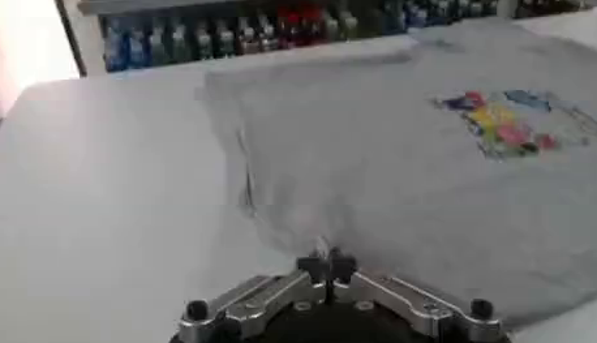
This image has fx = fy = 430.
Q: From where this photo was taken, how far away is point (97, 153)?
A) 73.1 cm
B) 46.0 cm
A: B
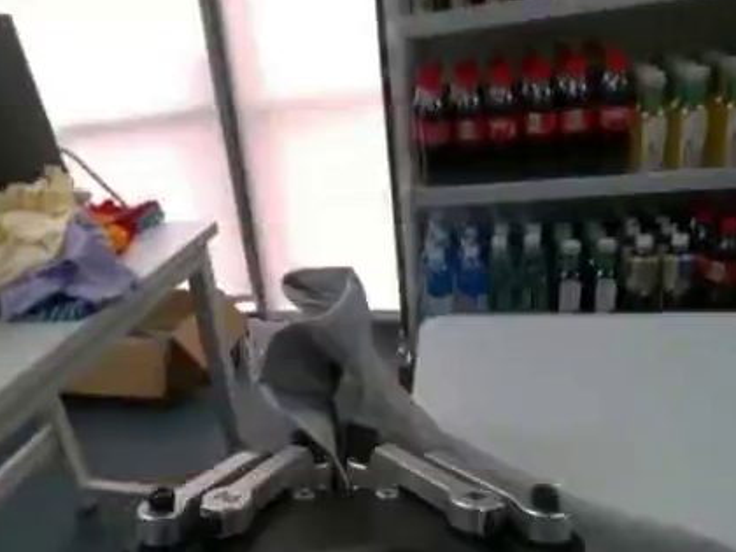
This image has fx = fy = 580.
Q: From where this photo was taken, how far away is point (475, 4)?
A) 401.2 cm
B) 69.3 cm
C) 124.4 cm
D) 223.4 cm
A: C
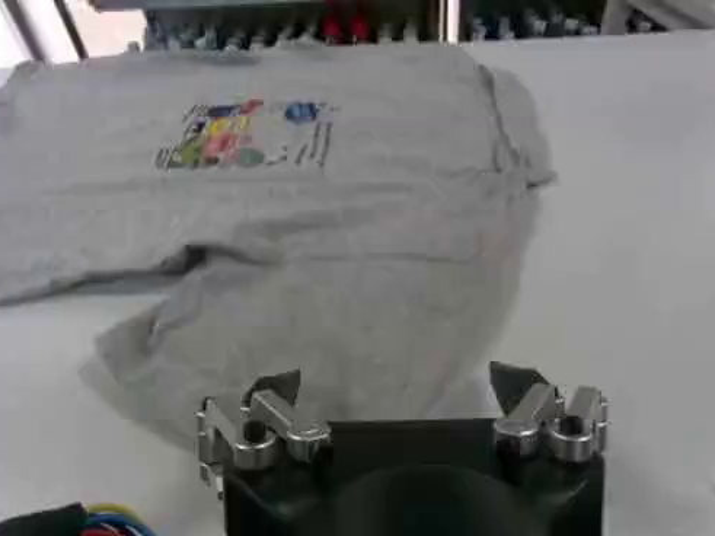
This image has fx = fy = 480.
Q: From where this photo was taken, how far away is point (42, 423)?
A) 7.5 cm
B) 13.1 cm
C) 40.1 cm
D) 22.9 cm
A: D
